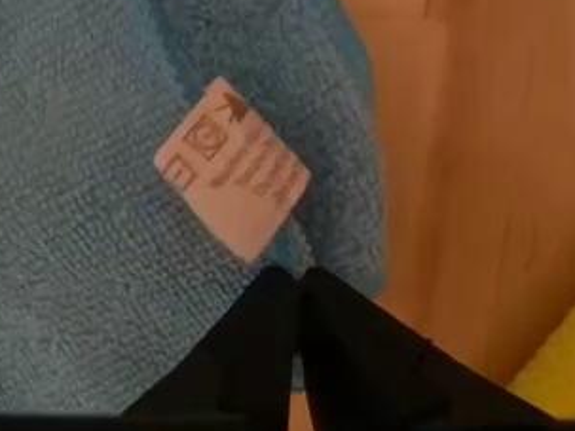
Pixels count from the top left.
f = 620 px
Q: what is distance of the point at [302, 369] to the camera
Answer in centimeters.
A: Roughly 10.2 centimeters
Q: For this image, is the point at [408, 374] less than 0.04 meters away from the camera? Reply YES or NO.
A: NO
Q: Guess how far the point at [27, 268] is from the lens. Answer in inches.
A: Roughly 4.5 inches
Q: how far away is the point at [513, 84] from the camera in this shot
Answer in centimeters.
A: Roughly 11.5 centimeters
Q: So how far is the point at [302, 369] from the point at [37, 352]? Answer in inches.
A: Roughly 2.1 inches
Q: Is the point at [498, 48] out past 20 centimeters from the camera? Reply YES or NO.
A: NO
